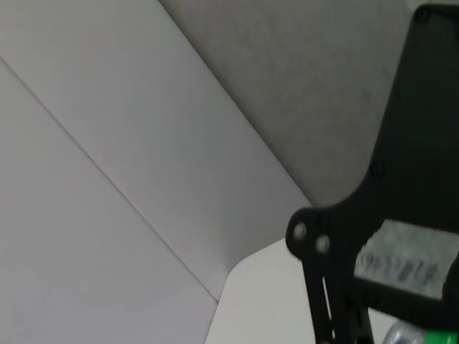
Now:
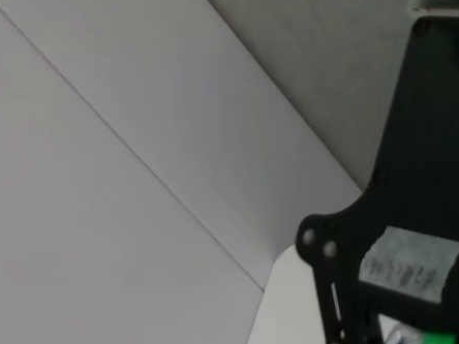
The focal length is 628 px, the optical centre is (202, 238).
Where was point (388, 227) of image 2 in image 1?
[386, 221]
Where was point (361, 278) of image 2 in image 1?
[356, 274]
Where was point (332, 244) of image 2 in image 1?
[325, 238]
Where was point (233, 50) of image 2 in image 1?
[190, 61]
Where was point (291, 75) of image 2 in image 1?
[246, 89]
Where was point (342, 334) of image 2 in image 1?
[333, 333]
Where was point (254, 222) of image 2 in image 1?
[210, 233]
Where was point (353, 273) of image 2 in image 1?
[347, 268]
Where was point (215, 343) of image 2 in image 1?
out of view
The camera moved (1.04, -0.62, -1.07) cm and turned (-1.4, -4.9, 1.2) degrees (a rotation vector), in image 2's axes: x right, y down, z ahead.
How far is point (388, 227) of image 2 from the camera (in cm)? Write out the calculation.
Match in image 1: (386, 221)
Lens distortion: small
With the camera's turn undone = (386, 221) rotated by (1.4, 4.9, -1.2) degrees = (446, 200)
Parallax in x = 446 - 388 = 58 px
Pixels from centre = 446 - 202 = 244 px
Depth = (focal length * move right - pixels from centre * move ahead) / parallax = (628 * 1.04 - 244 * (-1.07)) / 58 = (653.12 - (-261.08)) / 58 = 914.2 / 58 = 15.8 cm
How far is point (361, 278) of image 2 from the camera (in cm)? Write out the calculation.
Match in image 1: (356, 274)
Lens distortion: small
With the camera's turn undone = (356, 274) rotated by (1.4, 4.9, -1.2) degrees = (415, 255)
Parallax in x = 415 - 361 = 54 px
Pixels from centre = 415 - 202 = 213 px
Depth = (focal length * move right - pixels from centre * move ahead) / parallax = (628 * 1.04 - 213 * (-1.07)) / 54 = (653.12 - (-227.91)) / 54 = 881.03 / 54 = 16.3 cm
